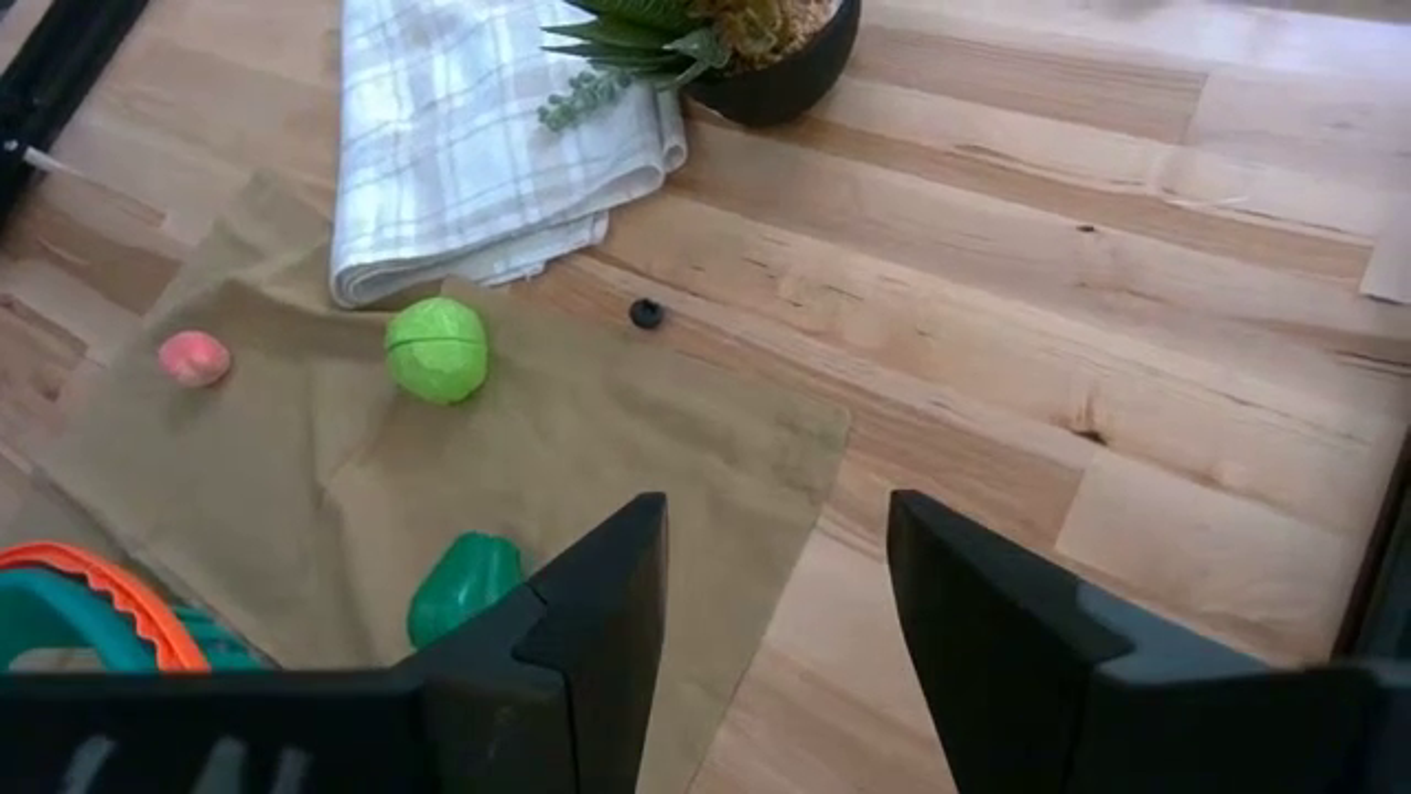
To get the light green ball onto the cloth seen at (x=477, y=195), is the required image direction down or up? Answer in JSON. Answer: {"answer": "up"}
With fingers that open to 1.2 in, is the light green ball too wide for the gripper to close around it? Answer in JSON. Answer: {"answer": true}
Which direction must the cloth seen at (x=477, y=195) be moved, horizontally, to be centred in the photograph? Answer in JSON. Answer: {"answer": "right"}
